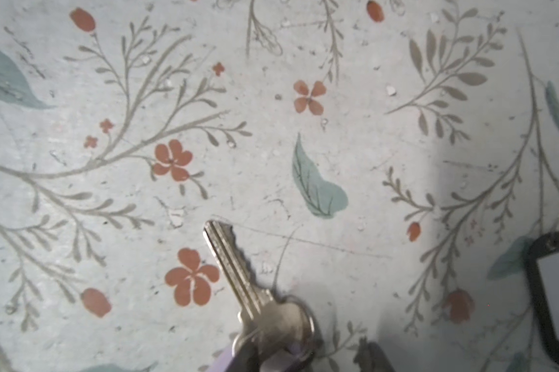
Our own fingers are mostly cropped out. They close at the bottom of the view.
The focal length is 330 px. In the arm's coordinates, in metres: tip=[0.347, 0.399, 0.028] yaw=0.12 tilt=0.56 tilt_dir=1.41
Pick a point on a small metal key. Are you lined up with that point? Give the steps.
Small metal key: at (277, 322)
Spot straight below the gripper: (300, 340)
Error right in the picture: about -0.007 m
Error up in the picture: about 0.006 m
Picture right, in the arm's axes = (cos(yaw), sin(yaw)) = (cos(0.12), sin(0.12)) = (0.993, 0.120)
Picture up, in the arm's axes = (-sin(yaw), cos(yaw)) = (-0.120, 0.993)
Move = error right * picture right + error up * picture up = -0.007 * (0.993, 0.120) + 0.006 * (-0.120, 0.993) = (-0.008, 0.005) m
Target = tip + move = (0.347, 0.399) + (-0.008, 0.005) = (0.339, 0.404) m
Length of the move = sqrt((-0.008)^2 + 0.005^2) = 0.009 m
Lined up (within 0.02 m)? 0.009 < 0.02, so yes
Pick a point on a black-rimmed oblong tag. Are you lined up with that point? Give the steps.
Black-rimmed oblong tag: at (556, 265)
Spot straight below the gripper: (300, 340)
Error right in the picture: about 0.095 m
Error up in the picture: about 0.020 m
Picture right, in the arm's axes = (cos(yaw), sin(yaw)) = (cos(0.12), sin(0.12)) = (0.993, 0.120)
Picture up, in the arm's axes = (-sin(yaw), cos(yaw)) = (-0.120, 0.993)
Move = error right * picture right + error up * picture up = 0.095 * (0.993, 0.120) + 0.020 * (-0.120, 0.993) = (0.092, 0.031) m
Target = tip + move = (0.347, 0.399) + (0.092, 0.031) = (0.439, 0.430) m
Length of the move = sqrt(0.092^2 + 0.031^2) = 0.097 m
Lined up (within 0.02 m)? 0.097 >= 0.02, so no
